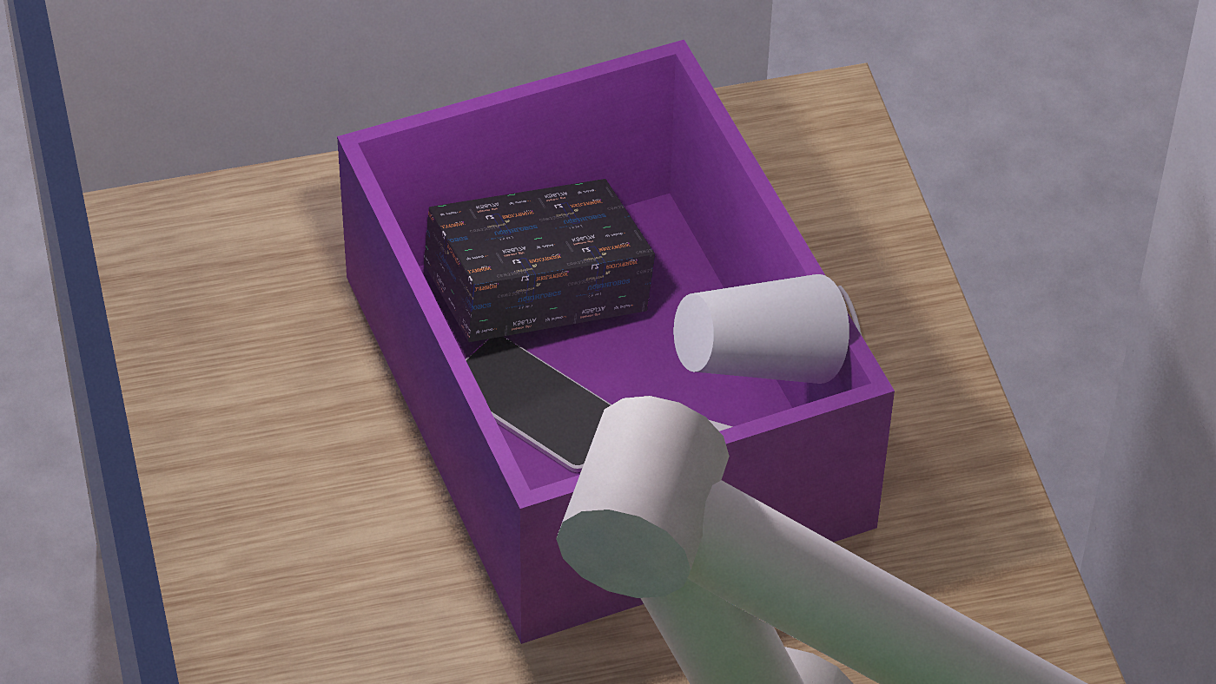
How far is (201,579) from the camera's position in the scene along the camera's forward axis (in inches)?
101.11

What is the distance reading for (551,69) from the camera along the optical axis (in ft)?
10.82

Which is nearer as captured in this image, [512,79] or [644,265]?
[644,265]

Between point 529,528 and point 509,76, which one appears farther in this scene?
point 509,76

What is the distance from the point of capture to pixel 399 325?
262.3cm

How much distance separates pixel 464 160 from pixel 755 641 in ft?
1.99

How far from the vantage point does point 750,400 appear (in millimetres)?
2688

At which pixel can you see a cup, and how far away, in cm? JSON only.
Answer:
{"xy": [765, 330], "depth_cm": 247.8}

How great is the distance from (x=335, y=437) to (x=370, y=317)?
0.388 ft

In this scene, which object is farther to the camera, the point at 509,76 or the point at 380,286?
the point at 509,76

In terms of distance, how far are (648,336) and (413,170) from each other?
0.777ft

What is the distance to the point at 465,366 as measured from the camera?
2489mm

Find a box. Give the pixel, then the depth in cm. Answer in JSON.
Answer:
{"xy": [538, 259], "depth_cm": 266.9}

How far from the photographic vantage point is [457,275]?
2670mm

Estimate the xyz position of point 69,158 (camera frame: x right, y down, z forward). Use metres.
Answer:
(-0.335, -0.114, 2.071)

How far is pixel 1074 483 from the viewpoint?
380.4 cm

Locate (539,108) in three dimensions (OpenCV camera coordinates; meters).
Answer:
(-0.055, -0.189, 2.690)

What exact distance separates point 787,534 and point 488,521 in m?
0.38

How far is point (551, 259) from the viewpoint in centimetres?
267.2
